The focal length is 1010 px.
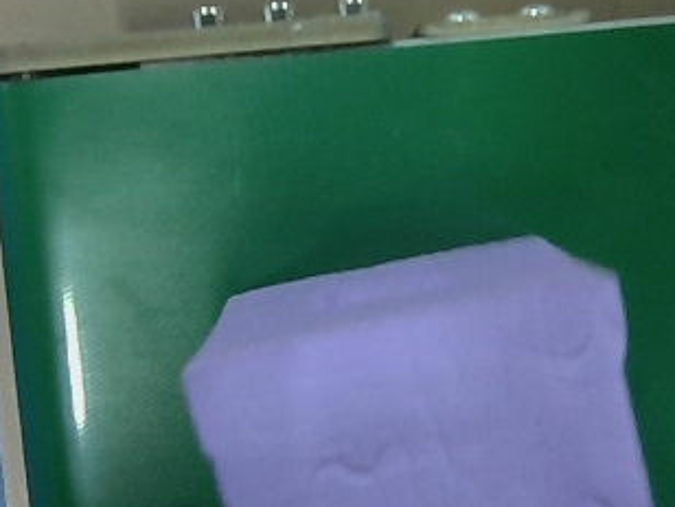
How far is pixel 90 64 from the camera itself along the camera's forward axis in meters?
0.188

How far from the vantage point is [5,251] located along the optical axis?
19.7 centimetres

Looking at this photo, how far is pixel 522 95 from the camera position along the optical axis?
18.7 centimetres

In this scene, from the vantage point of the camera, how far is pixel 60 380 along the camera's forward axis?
19.6cm

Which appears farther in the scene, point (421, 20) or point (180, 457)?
point (421, 20)

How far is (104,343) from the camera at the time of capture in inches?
7.69

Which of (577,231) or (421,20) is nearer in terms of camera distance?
(577,231)

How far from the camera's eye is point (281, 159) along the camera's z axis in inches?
7.47

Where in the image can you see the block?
(445, 477)

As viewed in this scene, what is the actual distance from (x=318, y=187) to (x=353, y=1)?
3.10 inches

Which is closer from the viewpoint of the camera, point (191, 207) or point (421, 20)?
point (191, 207)

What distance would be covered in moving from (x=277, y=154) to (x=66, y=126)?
0.130ft

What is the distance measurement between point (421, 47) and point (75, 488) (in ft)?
0.347

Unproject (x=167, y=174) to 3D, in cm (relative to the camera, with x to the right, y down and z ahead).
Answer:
(-3.2, -1.5, 19.1)

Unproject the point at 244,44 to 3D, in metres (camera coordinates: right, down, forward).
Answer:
(-0.017, -0.039, 0.187)

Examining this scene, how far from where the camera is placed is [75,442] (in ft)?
0.647

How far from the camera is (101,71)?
19.0cm

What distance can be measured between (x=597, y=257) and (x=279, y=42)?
0.072 m
